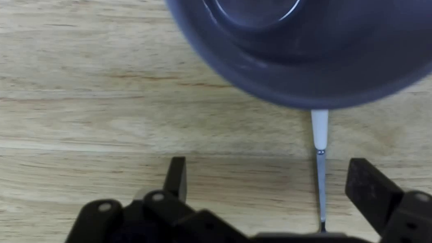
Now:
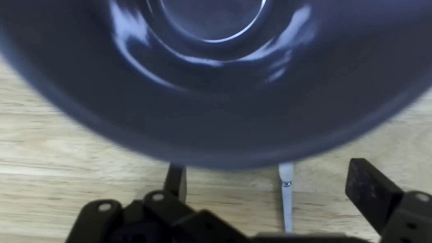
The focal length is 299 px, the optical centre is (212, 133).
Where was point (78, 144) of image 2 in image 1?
[138, 123]
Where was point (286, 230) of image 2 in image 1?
[320, 195]
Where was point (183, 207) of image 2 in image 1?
on the gripper
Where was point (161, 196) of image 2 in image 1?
on the gripper
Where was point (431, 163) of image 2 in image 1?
out of view
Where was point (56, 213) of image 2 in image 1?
[117, 185]
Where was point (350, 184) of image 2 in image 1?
on the gripper
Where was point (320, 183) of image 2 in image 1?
[350, 151]
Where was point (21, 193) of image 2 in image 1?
[88, 168]
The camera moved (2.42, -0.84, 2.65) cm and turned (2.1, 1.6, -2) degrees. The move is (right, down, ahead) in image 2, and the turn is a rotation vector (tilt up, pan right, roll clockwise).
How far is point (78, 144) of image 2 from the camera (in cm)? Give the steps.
In image 1: (138, 123)
Lens distortion: small
With the camera's turn undone = (138, 123) rotated by (-2.1, -1.6, 2) degrees = (129, 131)
Parallax in x = 129 - 78 = 51 px
Pixels from centre = 129 - 212 = -83 px
Depth = (focal length * move right - pixels from centre * move ahead) / parallax = (299 * 2.42 - (-83) * 2.65) / 51 = (723.58 - (-219.95)) / 51 = 943.53 / 51 = 18.5 cm
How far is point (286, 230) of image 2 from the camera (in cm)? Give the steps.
In image 1: (320, 195)
Lens distortion: small
With the camera's turn undone = (320, 195) rotated by (-2.1, -1.6, 2) degrees = (309, 209)
Parallax in x = 309 - 286 = 23 px
Pixels from centre = 309 - 212 = 97 px
Depth = (focal length * move right - pixels from centre * move ahead) / parallax = (299 * 2.42 - 97 * 2.65) / 23 = (723.58 - 257.05) / 23 = 466.53 / 23 = 20.3 cm
